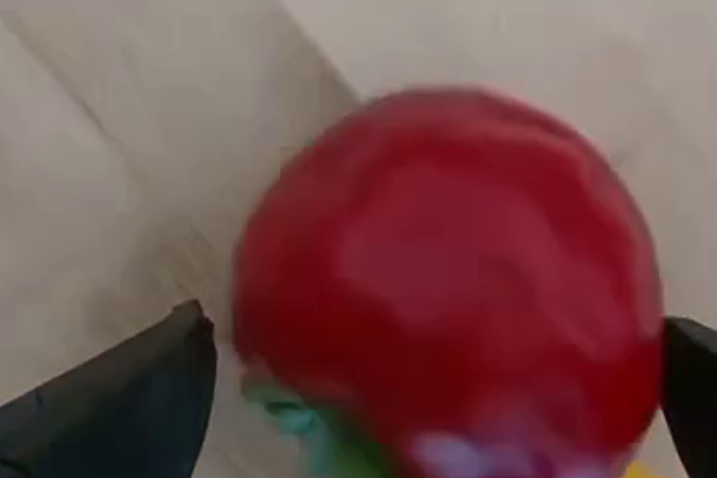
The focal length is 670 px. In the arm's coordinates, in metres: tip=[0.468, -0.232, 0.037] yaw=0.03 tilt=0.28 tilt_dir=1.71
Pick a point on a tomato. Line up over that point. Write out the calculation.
Tomato: pixel (446, 303)
Spot straight below the gripper: (447, 335)
Error right in the image ~ -0.002 m
Error up in the image ~ 0.009 m
Image right, in the arm's axes = (cos(yaw), sin(yaw)) = (cos(0.03), sin(0.03)) = (1.000, 0.030)
Image up, in the arm's axes = (-sin(yaw), cos(yaw)) = (-0.030, 1.000)
Move = error right * image right + error up * image up = -0.002 * (1.000, 0.030) + 0.009 * (-0.030, 1.000) = (-0.002, 0.009) m
New position = tip + move = (0.468, -0.232) + (-0.002, 0.009) = (0.466, -0.223) m
Distance to move = sqrt((-0.002)**2 + 0.009**2) = 0.009 m
Lined up to begin with (within 0.02 m)? 0.009 < 0.02, so yes
